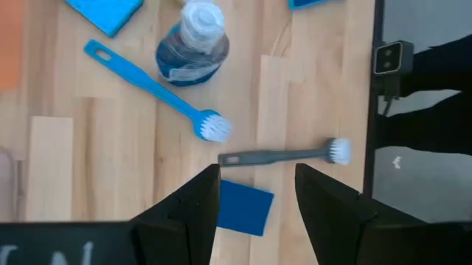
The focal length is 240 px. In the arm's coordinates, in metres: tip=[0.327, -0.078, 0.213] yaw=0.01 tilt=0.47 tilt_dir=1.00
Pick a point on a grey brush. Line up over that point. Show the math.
Grey brush: at (284, 155)
Spot straight below the gripper: (202, 155)
Offset right in the picture ~ 0.115 m
Offset up in the picture ~ -0.001 m
Picture right, in the arm's axes = (cos(yaw), sin(yaw)) = (cos(0.01), sin(0.01)) = (1.000, 0.010)
Picture up, in the arm's axes = (-sin(yaw), cos(yaw)) = (-0.010, 1.000)
Move = offset right * picture right + offset up * picture up = 0.115 * (1.000, 0.010) + (-0.001) * (-0.010, 1.000) = (0.115, 0.000) m
Target = tip + move = (0.327, -0.078) + (0.115, 0.000) = (0.442, -0.078) m
Distance to move = sqrt(0.115**2 + 0.000**2) = 0.115 m
Lined up to begin with (within 0.02 m)? 0.115 >= 0.02, so no
